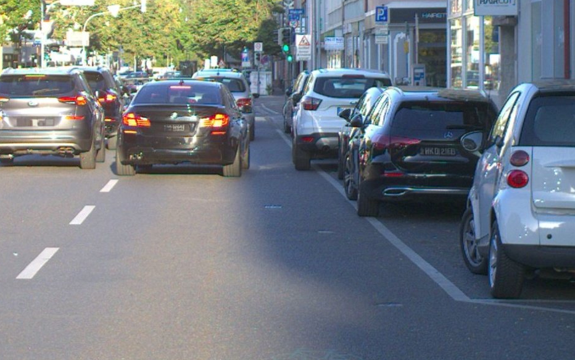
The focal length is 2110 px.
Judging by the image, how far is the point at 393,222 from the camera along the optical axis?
2344 cm

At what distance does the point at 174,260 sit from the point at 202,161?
12541 millimetres

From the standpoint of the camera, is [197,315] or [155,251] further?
[155,251]

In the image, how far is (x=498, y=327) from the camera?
13702mm

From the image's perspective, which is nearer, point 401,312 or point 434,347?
point 434,347

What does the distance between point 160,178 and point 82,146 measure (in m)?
2.36

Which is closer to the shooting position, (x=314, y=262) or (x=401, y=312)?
(x=401, y=312)

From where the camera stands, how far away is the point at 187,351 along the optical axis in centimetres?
1224

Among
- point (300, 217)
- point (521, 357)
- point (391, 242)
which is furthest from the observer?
point (300, 217)

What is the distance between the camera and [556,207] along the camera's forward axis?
14840 millimetres

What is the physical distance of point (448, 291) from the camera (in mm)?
16013

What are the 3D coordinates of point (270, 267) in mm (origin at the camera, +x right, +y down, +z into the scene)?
(-140, 727, 17647)

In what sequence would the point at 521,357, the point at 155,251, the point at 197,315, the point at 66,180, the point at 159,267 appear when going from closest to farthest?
the point at 521,357, the point at 197,315, the point at 159,267, the point at 155,251, the point at 66,180

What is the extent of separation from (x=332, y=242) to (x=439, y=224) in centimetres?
295

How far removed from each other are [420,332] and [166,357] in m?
2.07

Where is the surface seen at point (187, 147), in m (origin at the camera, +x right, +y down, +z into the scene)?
(-1.46, -0.48, 30.95)

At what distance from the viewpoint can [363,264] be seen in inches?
719

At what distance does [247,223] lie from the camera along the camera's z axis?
22.8 m

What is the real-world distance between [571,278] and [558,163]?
33.1 inches

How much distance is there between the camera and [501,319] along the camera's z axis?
46.5ft

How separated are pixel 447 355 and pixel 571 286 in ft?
9.86

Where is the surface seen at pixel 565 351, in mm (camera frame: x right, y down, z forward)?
(1630, 995, 12488)

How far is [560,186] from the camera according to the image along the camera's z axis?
14.8 m
